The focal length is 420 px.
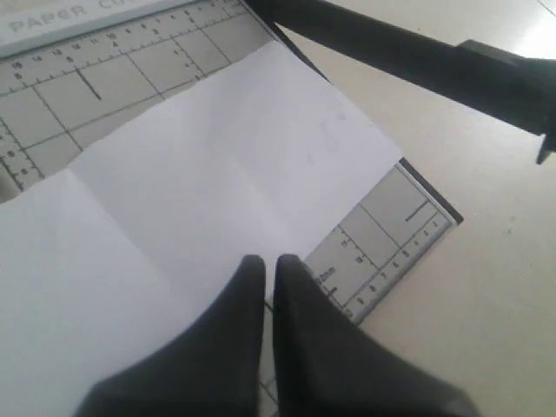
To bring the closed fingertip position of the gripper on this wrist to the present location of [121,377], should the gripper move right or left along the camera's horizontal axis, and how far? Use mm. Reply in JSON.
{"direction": "left", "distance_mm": 20}

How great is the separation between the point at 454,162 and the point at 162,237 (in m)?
0.237

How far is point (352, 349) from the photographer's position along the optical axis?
0.070m

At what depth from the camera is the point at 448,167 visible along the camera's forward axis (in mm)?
317

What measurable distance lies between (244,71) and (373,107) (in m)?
0.124

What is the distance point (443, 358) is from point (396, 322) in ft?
0.104

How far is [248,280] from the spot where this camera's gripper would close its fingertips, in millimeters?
24

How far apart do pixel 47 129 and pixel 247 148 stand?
9.4 centimetres

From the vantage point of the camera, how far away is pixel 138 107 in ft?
0.704

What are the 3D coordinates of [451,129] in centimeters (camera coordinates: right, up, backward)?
(14.5, 4.8, -34.0)

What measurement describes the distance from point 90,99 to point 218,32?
92mm

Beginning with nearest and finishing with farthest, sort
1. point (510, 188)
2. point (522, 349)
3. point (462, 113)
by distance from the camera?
point (522, 349), point (510, 188), point (462, 113)

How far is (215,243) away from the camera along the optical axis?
0.624ft

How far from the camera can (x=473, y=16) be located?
0.440 m

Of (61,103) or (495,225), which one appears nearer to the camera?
(61,103)

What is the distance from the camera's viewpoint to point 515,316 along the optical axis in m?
0.266

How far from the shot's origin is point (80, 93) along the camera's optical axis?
208 millimetres

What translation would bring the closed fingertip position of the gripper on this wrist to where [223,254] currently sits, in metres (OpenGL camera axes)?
(-0.021, -0.001, -0.067)

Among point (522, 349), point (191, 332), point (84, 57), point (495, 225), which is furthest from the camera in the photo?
point (495, 225)

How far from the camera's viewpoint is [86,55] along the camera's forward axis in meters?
0.220

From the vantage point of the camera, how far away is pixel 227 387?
55mm

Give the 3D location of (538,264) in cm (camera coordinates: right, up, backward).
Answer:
(18.6, -5.2, -29.5)

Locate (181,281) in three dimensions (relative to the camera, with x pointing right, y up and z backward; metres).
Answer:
(-0.038, -0.039, -0.177)

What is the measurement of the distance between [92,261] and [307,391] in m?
0.138

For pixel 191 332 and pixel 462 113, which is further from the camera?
pixel 462 113

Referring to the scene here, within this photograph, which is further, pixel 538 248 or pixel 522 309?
pixel 538 248

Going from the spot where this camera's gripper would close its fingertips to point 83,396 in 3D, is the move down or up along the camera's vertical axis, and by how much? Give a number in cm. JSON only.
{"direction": "down", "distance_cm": 4.6}
